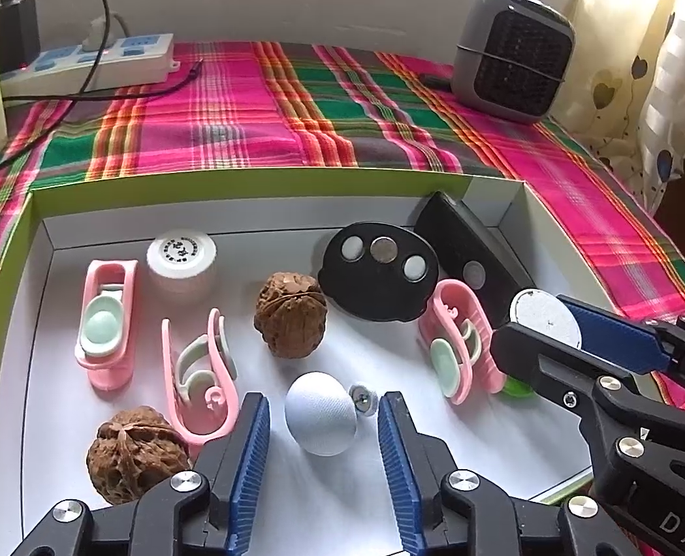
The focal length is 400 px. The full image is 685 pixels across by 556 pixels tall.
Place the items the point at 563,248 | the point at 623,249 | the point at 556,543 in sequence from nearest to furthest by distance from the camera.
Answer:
1. the point at 556,543
2. the point at 563,248
3. the point at 623,249

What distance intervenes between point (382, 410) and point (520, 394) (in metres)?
0.07

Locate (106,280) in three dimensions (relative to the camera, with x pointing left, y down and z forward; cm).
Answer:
(8.3, 0.0, 12.5)

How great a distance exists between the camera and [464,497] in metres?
0.07

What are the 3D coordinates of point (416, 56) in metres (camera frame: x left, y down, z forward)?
(-0.112, -0.330, 0.527)

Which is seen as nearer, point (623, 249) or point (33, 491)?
point (33, 491)

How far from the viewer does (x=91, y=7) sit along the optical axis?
0.33 metres

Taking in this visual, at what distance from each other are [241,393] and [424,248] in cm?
8.9

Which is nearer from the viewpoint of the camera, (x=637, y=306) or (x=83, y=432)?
(x=83, y=432)

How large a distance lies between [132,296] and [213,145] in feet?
0.43

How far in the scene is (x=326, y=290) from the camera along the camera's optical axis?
15.9 cm

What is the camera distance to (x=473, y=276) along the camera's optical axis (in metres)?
0.17

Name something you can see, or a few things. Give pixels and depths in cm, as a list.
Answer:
- walnut (137, 456): 8.0 cm
- ball (321, 414): 10.9 cm
- white round lid (181, 252): 14.0 cm
- tray (3, 355): 9.4 cm

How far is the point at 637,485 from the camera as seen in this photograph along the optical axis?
6.3cm

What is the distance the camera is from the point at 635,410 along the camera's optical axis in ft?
0.27

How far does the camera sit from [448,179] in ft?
0.61

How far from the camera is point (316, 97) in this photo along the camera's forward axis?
0.30 m

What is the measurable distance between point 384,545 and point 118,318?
11.1cm
